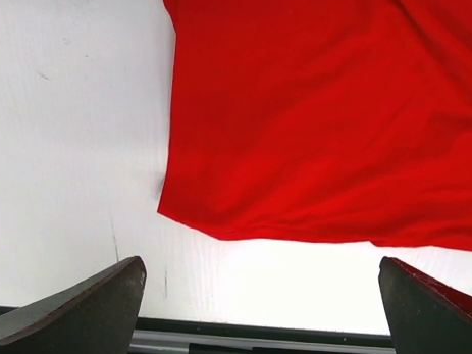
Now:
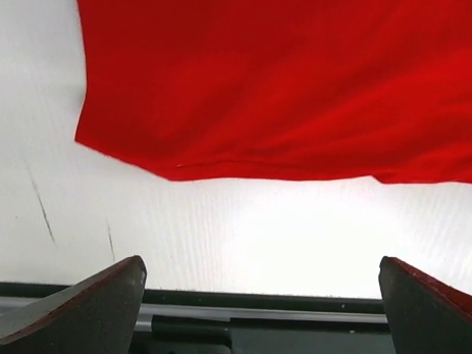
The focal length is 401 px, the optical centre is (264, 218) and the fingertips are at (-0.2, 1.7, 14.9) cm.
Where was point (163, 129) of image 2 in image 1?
[220, 204]
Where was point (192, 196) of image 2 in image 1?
[233, 251]
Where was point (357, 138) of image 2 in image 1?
[359, 214]
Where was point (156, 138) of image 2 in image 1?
[214, 210]
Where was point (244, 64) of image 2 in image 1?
[281, 161]
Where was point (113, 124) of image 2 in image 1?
[185, 201]
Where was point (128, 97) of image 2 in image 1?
[198, 182]
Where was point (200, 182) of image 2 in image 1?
[241, 241]
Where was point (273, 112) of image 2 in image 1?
[299, 194]
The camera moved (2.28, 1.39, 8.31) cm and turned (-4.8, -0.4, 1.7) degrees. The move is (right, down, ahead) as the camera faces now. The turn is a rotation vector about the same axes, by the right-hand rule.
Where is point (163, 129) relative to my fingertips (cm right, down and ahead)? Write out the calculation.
Same point in image 1: (220, 204)
Lens distortion: small
Without the rotation = (220, 204) rotated by (4.8, 0.4, -1.7) degrees = (222, 171)
Disparity in x = 222 - 163 = 59 px
Pixels from centre = 222 - 264 = -42 px
Depth = (focal length * move right - pixels from centre * move ahead) / disparity = (401 * 2.28 - (-42) * 8.31) / 59 = (914.28 - (-349.02)) / 59 = 1263.3 / 59 = 21.4 cm
Right of the camera = (x - centre x) * depth / focal length = (163 - 264) * 21.4 / 401 = -5.4 cm
Down from the camera = (y - centre y) * depth / focal length = (129 - 218) * 21.4 / 401 = -4.7 cm
From the fingertips = (right, down, depth) - fingertips = (-5.4, -4.7, 21.4) - (-0.2, 1.7, 14.9) = (-5.2, -6.4, 6.5) cm
If I closed now, would that point be between the fingertips? no
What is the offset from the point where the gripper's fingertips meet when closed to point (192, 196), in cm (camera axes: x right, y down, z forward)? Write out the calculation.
Same point in image 1: (233, 251)
Lens distortion: small
Without the rotation = (233, 251) rotated by (4.8, 0.4, -1.7) degrees = (236, 218)
Disparity in x = 236 - 192 = 44 px
Pixels from centre = 236 - 264 = -28 px
Depth = (focal length * move right - pixels from centre * move ahead) / disparity = (401 * 2.28 - (-28) * 8.31) / 44 = (914.28 - (-232.68)) / 44 = 1146.96 / 44 = 26.1 cm
Right of the camera = (x - centre x) * depth / focal length = (192 - 264) * 26.1 / 401 = -4.7 cm
Down from the camera = (y - centre y) * depth / focal length = (196 - 218) * 26.1 / 401 = -1.4 cm
From the fingertips = (right, down, depth) - fingertips = (-4.7, -1.4, 26.1) - (-0.2, 1.7, 14.9) = (-4.5, -3.1, 11.2) cm
If I closed now, would that point be between the fingertips? no
